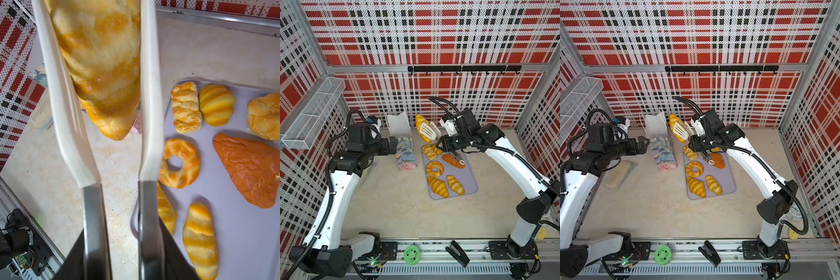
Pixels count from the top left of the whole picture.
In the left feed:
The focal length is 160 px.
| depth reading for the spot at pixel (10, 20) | 0.436 m |
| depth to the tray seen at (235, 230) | 0.333 m |
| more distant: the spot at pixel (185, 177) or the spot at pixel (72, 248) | the spot at pixel (185, 177) |
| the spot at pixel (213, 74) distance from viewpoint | 0.404 m |
